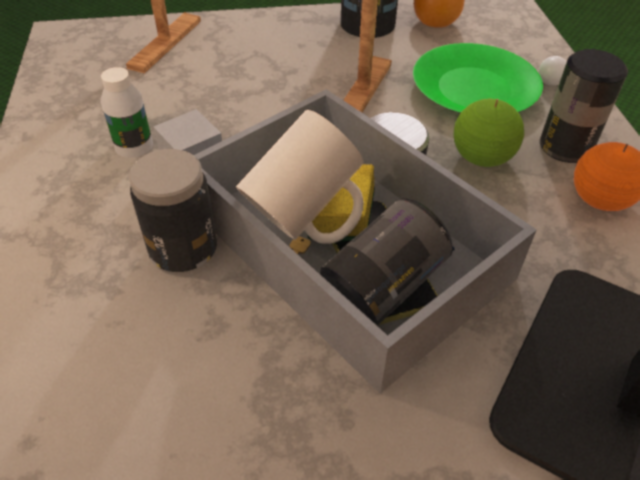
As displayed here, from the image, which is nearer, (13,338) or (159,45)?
(13,338)

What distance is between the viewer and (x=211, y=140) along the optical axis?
0.703m

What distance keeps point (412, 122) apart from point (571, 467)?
1.401ft

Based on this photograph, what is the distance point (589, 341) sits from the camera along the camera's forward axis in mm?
578

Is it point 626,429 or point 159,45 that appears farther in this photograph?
point 159,45

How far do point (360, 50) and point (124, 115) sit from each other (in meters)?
0.309

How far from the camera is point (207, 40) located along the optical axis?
3.103 feet

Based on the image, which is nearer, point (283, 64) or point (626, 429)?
point (626, 429)

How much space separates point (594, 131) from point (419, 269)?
325 mm

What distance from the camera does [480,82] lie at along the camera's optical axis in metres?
0.871

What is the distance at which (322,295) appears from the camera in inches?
21.31

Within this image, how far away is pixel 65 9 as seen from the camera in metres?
2.768

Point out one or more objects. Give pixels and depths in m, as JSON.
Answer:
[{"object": "plate", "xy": [476, 76], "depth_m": 0.881}, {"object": "mug", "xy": [305, 178], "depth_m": 0.566}]

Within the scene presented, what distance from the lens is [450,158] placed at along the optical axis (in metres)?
0.767

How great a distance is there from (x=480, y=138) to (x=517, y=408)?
314 millimetres

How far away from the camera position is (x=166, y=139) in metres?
0.697

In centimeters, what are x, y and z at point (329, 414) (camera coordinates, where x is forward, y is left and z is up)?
(53.7, -0.8, -15.2)

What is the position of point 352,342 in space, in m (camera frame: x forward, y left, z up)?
(0.542, -0.028, -0.090)
